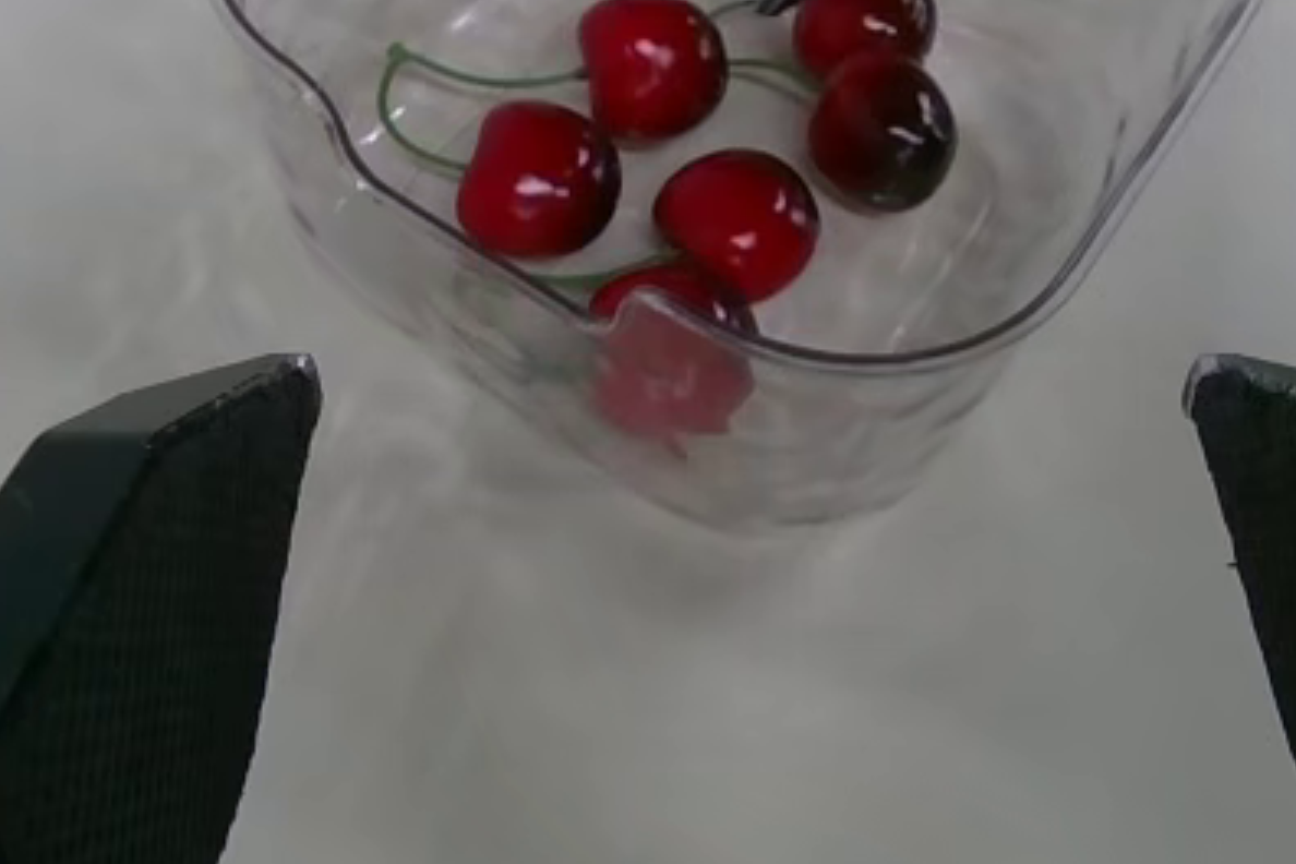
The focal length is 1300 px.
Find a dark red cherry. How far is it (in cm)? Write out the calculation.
Position in the image: (544, 168)
Endpoints: (468, 159), (614, 208)
Span in pixels = sqrt((614 - 468)^2 + (208 - 159)^2) = 154 px
True span ≈ 3.0 cm
Distance = focal length * true span / span in pixels = 1300 * 3.0 / 154 = 25.3 cm
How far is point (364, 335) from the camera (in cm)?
24.5
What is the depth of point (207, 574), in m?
0.079
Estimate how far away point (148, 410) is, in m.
0.083
